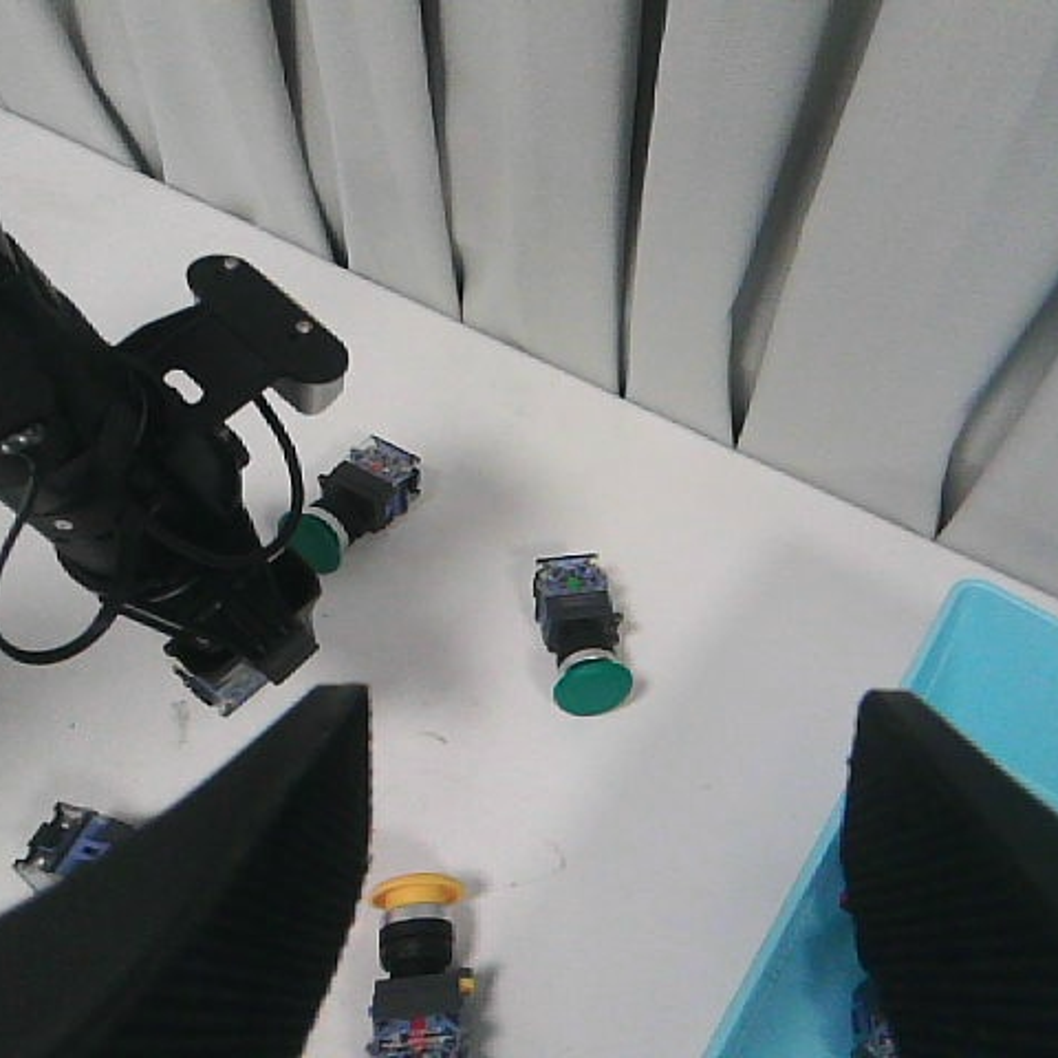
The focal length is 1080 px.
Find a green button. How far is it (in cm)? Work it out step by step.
Location: (598, 684)
Edge pixels: (554, 687), (631, 687)
Apparent span = 631 - 554 = 77 px
Real span ≈ 3.7 cm
Distance from the camera = focal length × real span / apparent span = 1080 × 3.7 / 77 = 51.9 cm
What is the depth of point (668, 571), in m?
0.59
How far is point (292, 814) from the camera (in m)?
0.09
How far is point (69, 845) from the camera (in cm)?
42.2
